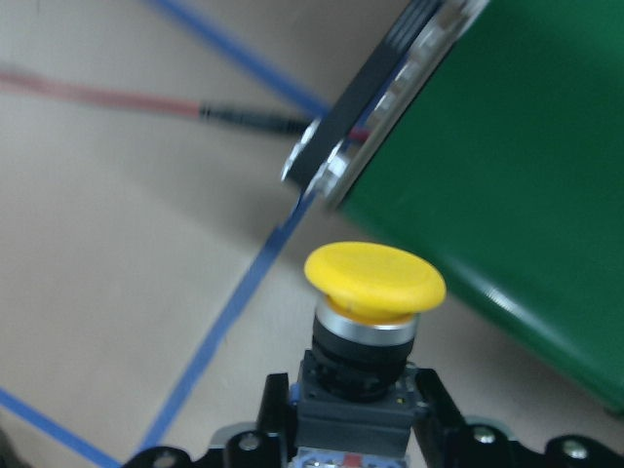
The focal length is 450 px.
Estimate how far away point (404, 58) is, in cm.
19.4
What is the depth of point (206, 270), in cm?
26.6
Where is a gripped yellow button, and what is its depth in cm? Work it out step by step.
Pixel: (375, 282)
Endpoints: (310, 282), (444, 282)
Size in the image = 444 − 310 = 134 px
Real size ≈ 4.0 cm
Distance from the camera = focal length × real size / size in the image = 450 × 4.0 / 134 = 13.4 cm
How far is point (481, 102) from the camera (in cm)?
18.0
